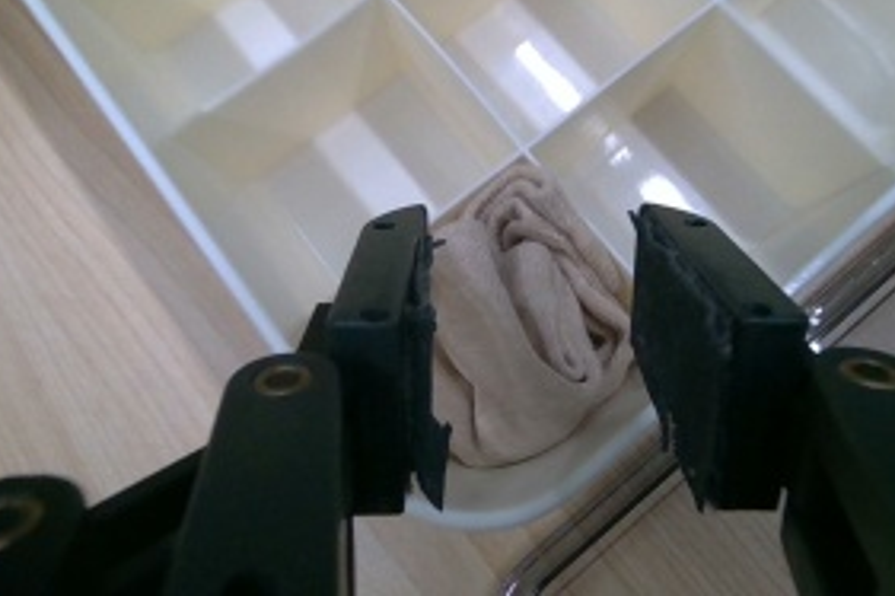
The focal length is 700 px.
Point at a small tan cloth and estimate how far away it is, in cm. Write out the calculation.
Location: (517, 224)
Endpoints: (533, 167), (533, 454)
Size in the image = 454 − 167 = 287 px
True size ≈ 6.6 cm
Depth = focal length × true size / size in the image = 700 × 6.6 / 287 = 16.1 cm
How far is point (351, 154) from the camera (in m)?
0.214
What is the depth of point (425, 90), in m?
0.207
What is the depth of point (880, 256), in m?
0.201
